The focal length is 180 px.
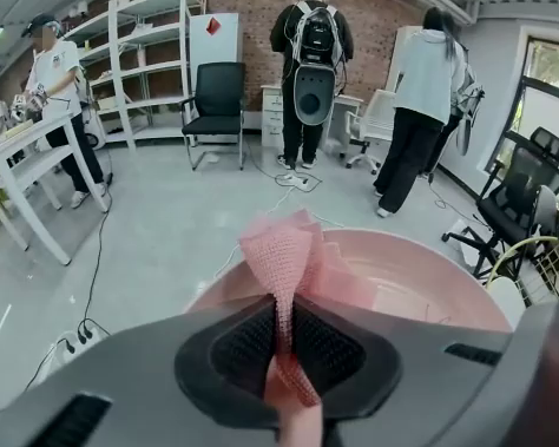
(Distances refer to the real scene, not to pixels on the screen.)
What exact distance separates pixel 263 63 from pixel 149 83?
5.340 feet

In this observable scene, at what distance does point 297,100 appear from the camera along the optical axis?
47.92 inches

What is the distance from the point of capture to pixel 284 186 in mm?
1444

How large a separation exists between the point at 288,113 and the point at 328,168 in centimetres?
69.3

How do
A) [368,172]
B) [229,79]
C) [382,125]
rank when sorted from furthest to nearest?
1. [368,172]
2. [382,125]
3. [229,79]

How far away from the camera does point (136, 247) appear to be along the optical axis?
0.894 meters

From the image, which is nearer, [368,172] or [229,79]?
[229,79]

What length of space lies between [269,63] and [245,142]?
1.078 metres

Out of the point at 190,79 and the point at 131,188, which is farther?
the point at 190,79

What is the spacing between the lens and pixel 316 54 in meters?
0.983

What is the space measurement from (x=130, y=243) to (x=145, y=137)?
174.9 cm

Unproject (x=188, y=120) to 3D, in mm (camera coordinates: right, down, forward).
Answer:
(-1037, -1135, 1686)

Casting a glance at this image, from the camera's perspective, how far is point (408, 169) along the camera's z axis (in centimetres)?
104.6

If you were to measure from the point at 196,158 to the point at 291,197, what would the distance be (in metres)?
1.139

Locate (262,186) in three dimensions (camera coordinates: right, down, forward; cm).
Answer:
(-13.9, -29.6, 142.1)

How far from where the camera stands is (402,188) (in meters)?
1.101

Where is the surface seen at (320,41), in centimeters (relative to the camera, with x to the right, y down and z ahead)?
(29.7, -131.1, 90.3)

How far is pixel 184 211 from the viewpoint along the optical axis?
1.141 m

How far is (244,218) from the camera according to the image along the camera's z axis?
1.149 m

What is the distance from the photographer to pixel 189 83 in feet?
4.886

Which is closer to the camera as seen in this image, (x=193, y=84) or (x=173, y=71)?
(x=193, y=84)

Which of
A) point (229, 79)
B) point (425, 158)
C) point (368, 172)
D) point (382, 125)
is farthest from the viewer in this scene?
point (368, 172)

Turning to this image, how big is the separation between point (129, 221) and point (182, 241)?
0.479m
